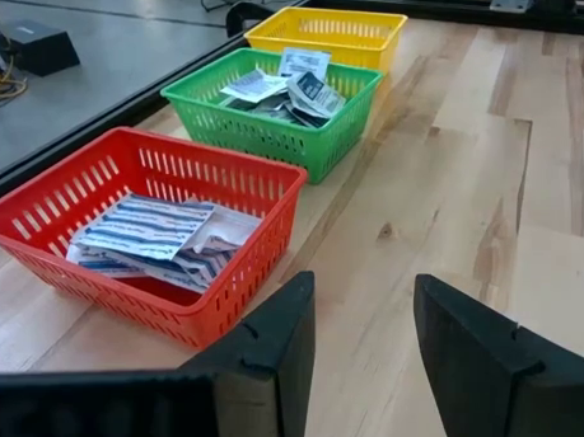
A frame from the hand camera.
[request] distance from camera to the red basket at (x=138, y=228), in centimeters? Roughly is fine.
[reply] 25
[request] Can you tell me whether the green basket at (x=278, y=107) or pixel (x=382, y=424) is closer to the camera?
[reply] pixel (x=382, y=424)
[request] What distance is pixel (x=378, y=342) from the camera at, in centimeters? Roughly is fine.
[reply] 22
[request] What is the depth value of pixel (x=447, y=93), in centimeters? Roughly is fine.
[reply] 43
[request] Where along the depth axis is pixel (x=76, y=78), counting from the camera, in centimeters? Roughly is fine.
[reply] 280
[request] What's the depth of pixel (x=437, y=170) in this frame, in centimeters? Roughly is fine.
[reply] 33
